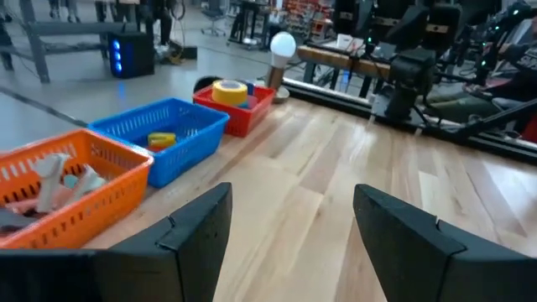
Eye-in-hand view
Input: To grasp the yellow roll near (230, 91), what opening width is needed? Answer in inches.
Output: 2.3
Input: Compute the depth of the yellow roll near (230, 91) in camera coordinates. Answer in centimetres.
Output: 46.1
